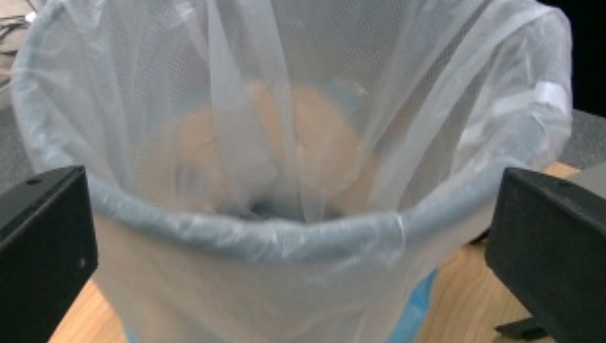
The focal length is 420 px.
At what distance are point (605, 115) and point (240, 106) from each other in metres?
1.31

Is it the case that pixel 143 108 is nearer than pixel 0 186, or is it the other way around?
pixel 143 108

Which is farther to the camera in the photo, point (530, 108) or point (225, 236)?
point (530, 108)

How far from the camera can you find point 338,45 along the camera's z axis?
309mm

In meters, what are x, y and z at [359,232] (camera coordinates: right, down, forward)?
(0.016, 0.018, 0.124)

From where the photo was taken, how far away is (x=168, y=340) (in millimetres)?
211

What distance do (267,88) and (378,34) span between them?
0.308 feet

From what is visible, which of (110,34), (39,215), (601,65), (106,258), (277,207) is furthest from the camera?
(601,65)

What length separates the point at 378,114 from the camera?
31.2 centimetres

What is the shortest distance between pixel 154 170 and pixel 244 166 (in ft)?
0.28

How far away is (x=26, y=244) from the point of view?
0.220 ft

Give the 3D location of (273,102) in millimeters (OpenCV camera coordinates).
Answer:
(-24, -55, 342)

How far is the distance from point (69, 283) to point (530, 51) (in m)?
0.19

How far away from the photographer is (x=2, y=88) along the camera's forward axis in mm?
1499

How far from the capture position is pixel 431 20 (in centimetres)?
24.9

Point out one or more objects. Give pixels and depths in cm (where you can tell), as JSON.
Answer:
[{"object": "clear plastic bag", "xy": [291, 197]}, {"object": "bin", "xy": [478, 102], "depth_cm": 21.5}]

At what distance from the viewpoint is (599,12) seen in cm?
111.1

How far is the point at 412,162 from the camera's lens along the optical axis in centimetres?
27.9
